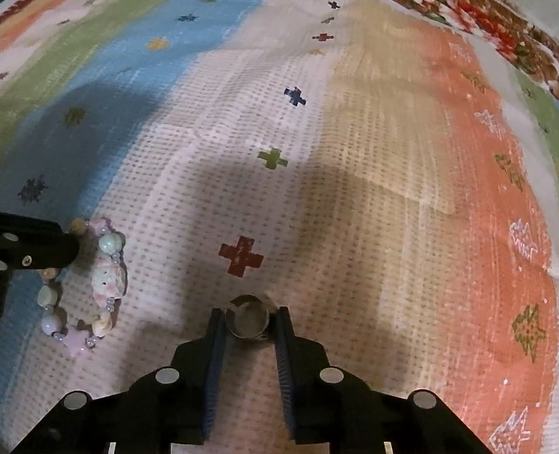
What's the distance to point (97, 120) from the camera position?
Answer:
6.6 inches
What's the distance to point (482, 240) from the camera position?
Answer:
6.4 inches
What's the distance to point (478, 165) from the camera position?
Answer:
7.7 inches
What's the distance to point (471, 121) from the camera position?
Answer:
9.0 inches
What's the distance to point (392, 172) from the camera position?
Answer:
6.8 inches
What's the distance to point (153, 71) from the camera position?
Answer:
7.7 inches
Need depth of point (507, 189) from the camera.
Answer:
7.6 inches
